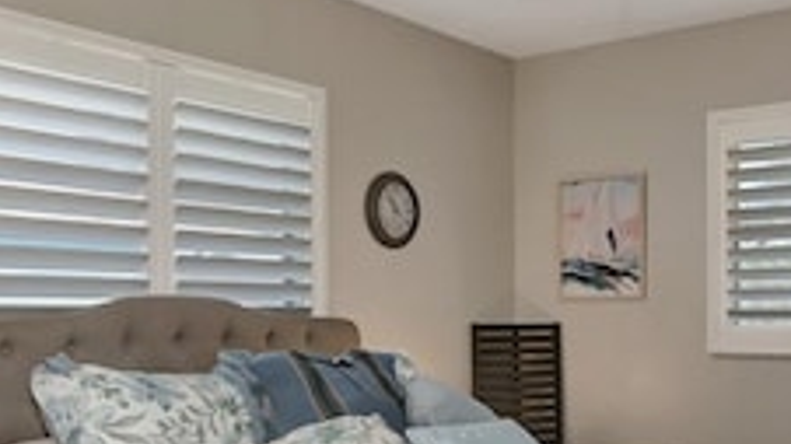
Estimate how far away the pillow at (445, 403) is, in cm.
278.5
